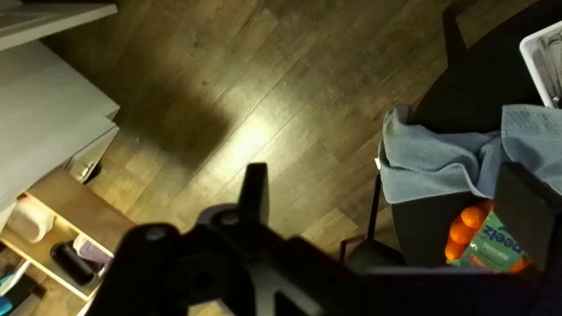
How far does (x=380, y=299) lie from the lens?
80 mm

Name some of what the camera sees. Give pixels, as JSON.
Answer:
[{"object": "blue towel", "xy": [441, 163]}]

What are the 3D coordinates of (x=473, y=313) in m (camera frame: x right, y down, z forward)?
(0.039, 0.031, 0.084)

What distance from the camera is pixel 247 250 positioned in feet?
0.340

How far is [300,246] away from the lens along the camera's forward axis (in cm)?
9.6

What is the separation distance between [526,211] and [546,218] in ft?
0.038

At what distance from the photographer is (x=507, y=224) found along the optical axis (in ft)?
0.491

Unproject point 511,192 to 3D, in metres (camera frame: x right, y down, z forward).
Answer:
(0.082, 0.013, 0.146)

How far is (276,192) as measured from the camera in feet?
6.541

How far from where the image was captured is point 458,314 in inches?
3.30

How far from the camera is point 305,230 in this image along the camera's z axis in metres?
2.041

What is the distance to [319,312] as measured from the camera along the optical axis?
0.080 metres

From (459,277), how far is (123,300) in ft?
0.238
